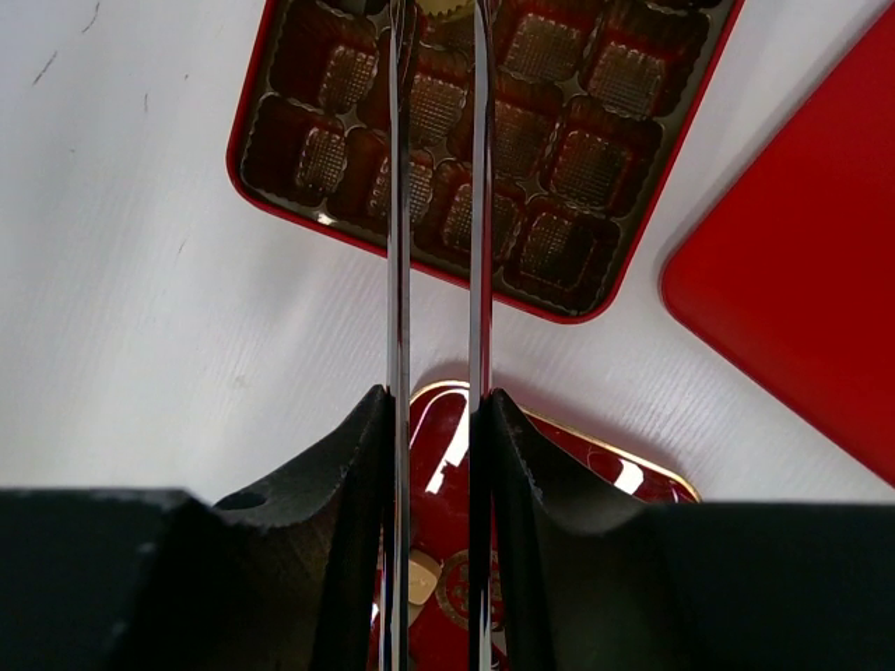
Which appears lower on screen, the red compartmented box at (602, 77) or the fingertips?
The fingertips are lower in the photo.
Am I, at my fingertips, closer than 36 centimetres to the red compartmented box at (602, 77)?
yep
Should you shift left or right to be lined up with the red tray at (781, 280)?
Hmm, right.
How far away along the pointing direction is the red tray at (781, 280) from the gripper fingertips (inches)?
4.3 inches more.
